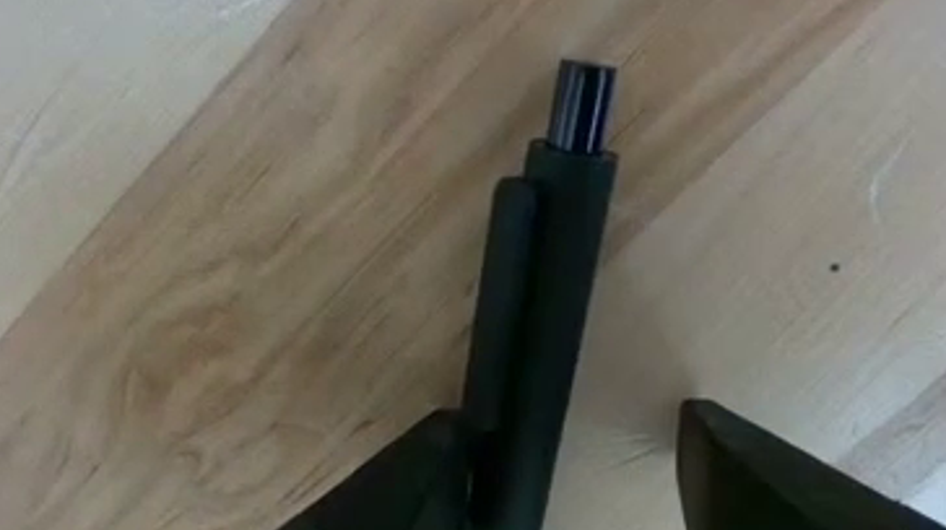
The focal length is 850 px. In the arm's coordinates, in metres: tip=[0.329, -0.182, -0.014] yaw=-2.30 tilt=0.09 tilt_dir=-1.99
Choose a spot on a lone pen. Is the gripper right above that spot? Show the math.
Lone pen: pixel (531, 365)
Going straight down, the gripper lands at: (564, 441)
Offset right in the picture ≈ -0.006 m
Offset up in the picture ≈ 0.016 m
Picture right, in the arm's axes = (cos(yaw), sin(yaw)) = (cos(-2.30), sin(-2.30)) = (-0.666, -0.746)
Picture up, in the arm's axes = (-sin(yaw), cos(yaw)) = (0.746, -0.666)
Move = offset right × picture right + offset up × picture up = -0.006 × (-0.666, -0.746) + 0.016 × (0.746, -0.666) = (0.016, -0.006) m
Target = tip + move = (0.329, -0.182) + (0.016, -0.006) = (0.345, -0.188) m
Length of the move = √(0.016² + (-0.006)²) = 0.017 m
Lined up (within 0.02 m)? 0.017 < 0.02, so yes
